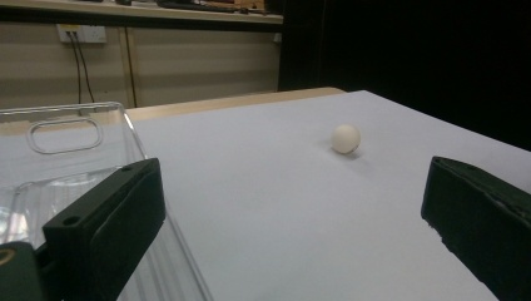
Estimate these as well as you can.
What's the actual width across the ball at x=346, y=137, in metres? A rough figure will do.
The ball at x=346, y=137: about 0.04 metres.
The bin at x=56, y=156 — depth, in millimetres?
The depth is 260 millimetres.
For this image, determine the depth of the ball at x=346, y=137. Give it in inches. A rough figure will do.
The depth is 14 inches.
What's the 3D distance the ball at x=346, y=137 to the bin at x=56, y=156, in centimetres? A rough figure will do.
Just about 32 centimetres.
